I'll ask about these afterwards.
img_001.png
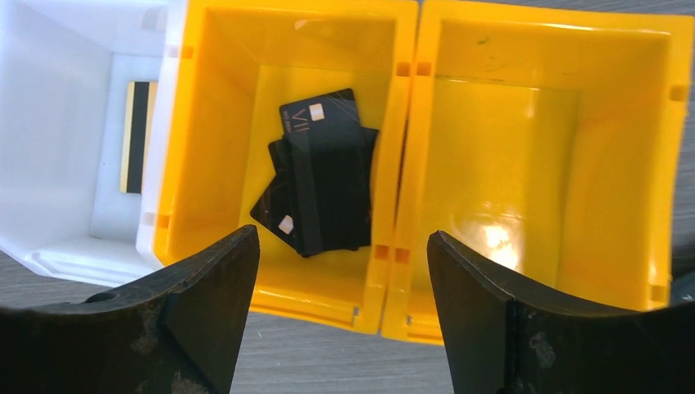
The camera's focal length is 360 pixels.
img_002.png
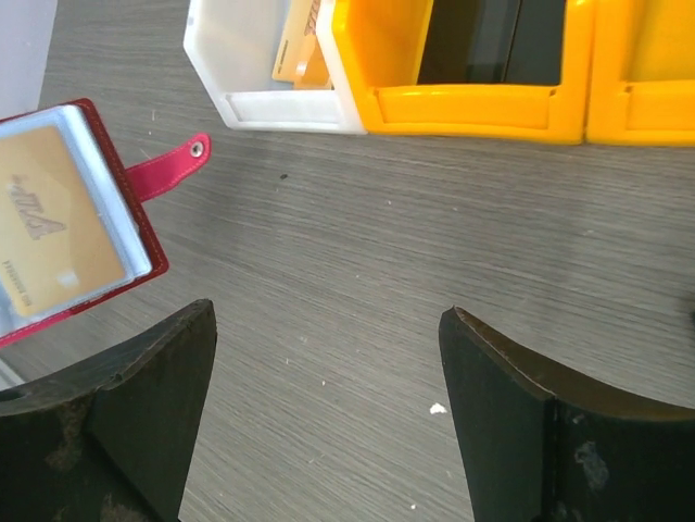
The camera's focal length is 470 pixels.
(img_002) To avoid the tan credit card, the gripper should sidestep right.
